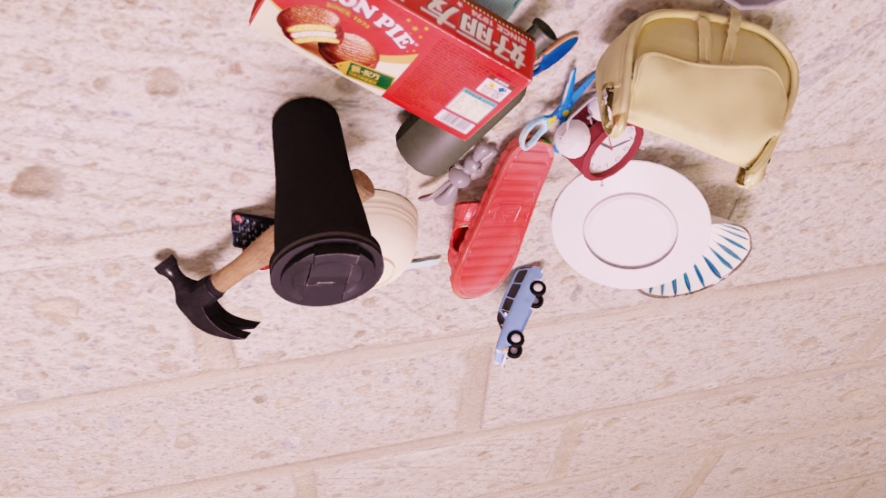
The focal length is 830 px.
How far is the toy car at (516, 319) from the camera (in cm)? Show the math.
Opposite edges: (536, 265), (497, 363)
Physical size parallel to the image plane ≈ 15.0 cm
Apparent size = √((536 − 497)² + (363 − 265)²) = 105 px
Depth = focal length × physical size ÷ apparent size = 830 × 15.0 ÷ 105 = 118.6 cm
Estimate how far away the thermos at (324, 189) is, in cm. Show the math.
Opposite edges: (322, 99), (320, 305)
Physical size parallel to the image plane ≈ 20.7 cm
Apparent size = √((322 − 320)² + (305 − 99)²) = 206 px
Depth = focal length × physical size ÷ apparent size = 830 × 20.7 ÷ 206 = 83.4 cm
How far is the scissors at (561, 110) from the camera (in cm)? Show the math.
Opposite edges: (588, 74), (530, 149)
Physical size parallel to the image plane ≈ 10.9 cm
Apparent size = √((588 − 530)² + (149 − 74)²) = 95 px
Depth = focal length × physical size ÷ apparent size = 830 × 10.9 ÷ 95 = 95.2 cm
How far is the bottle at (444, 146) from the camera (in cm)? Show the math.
Opposite edges: (407, 163), (551, 29)
Physical size parallel to the image plane ≈ 20.9 cm
Apparent size = √((551 − 407)² + (163 − 29)²) = 197 px
Depth = focal length × physical size ÷ apparent size = 830 × 20.9 ÷ 197 = 88.1 cm
